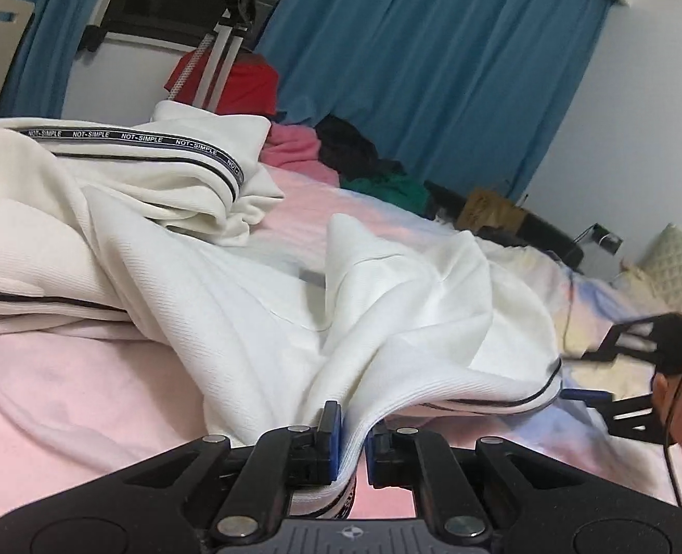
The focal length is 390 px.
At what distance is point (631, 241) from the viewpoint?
1575 mm

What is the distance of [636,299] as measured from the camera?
1158 mm

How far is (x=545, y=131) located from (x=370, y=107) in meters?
1.191

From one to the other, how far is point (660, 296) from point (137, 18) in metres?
2.698

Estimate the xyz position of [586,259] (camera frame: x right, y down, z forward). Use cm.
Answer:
(131.4, -12.2, 178.8)

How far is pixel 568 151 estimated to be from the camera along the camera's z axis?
6.745ft

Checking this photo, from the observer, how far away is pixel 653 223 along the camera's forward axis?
4.783ft

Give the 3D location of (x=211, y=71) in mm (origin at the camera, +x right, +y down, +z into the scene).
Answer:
(-450, -721, 1155)

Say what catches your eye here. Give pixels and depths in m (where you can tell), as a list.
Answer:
- blue curtains (427, 72): 1.861 m
- tripod (224, 46): 1.122 m
- pastel bed (47, 384)
- white garment (255, 290)

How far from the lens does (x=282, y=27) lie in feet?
5.180

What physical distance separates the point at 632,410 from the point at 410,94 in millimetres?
1961

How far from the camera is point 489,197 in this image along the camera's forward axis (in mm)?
1885

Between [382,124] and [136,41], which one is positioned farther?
[382,124]

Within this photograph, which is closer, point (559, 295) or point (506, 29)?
point (559, 295)

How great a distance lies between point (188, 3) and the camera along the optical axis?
1.435m

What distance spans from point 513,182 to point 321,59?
1411 millimetres

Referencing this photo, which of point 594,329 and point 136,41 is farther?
point 136,41

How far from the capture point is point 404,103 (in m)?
1.921
